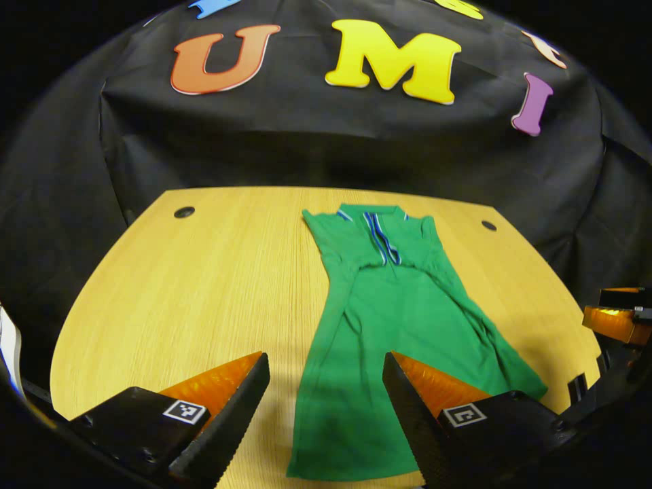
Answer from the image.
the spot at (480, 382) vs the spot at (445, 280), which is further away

the spot at (445, 280)

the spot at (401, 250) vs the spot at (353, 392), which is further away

the spot at (401, 250)

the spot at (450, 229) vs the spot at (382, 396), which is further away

the spot at (450, 229)

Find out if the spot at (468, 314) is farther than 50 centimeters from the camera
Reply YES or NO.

NO

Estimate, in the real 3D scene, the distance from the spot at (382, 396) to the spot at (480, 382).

12.6 centimeters

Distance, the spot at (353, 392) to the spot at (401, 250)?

24.0 centimeters

